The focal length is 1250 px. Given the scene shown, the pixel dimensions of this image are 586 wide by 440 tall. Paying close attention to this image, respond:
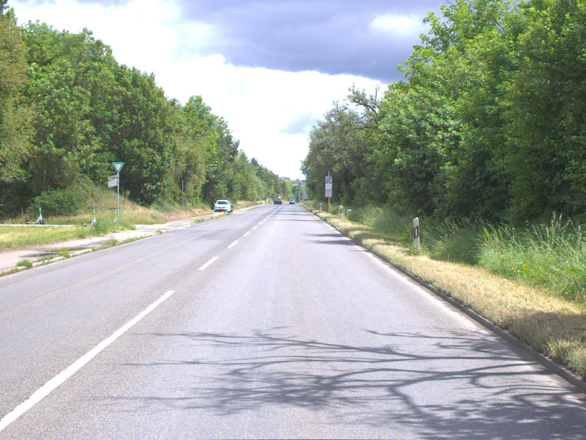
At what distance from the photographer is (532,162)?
33.2m

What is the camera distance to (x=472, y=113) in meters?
37.7

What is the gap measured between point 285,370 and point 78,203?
2653 inches

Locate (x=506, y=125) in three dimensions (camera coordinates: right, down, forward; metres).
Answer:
(6.26, -2.73, 36.72)

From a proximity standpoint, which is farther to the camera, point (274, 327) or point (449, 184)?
point (449, 184)

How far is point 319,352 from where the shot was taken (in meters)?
12.5

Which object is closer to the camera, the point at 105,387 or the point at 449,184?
the point at 105,387

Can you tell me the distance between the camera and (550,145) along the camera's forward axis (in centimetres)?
3202

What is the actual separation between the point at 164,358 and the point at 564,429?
4.60 meters

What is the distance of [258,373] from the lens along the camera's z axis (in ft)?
36.6

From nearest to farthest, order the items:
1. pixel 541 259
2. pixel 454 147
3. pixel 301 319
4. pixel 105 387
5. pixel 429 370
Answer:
pixel 105 387, pixel 429 370, pixel 301 319, pixel 541 259, pixel 454 147

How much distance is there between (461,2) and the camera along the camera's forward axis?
4573cm

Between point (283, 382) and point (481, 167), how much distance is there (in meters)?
28.6

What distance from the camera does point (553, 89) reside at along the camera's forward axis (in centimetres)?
2914

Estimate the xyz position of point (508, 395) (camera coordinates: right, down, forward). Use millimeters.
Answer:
(1707, 1378, 9934)

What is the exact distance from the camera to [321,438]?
8.02m

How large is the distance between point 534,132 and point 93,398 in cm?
2333

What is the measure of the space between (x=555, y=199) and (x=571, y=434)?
26.2 meters

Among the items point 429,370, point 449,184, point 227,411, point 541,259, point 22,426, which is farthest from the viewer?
point 449,184

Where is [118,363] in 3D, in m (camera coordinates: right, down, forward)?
(-1.62, 1.32, 11.60)

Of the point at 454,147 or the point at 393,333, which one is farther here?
the point at 454,147

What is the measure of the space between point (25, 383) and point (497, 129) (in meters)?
27.0

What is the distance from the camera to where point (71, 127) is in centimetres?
7979
